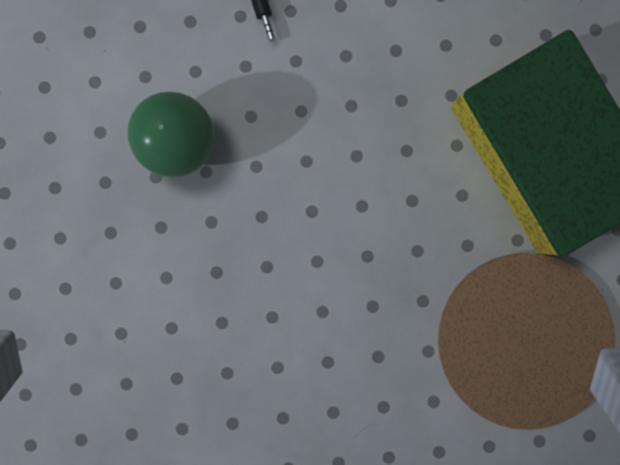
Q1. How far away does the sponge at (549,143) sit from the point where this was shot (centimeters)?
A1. Roughly 28.1 centimeters

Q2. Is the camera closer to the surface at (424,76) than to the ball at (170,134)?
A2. No

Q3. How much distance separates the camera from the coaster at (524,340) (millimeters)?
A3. Roughly 308 millimeters

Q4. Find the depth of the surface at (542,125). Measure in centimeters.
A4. Roughly 28.1 centimeters

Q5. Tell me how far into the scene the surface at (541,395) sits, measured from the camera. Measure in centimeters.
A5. Roughly 30.8 centimeters

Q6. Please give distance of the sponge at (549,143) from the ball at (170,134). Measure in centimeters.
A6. Roughly 18.3 centimeters

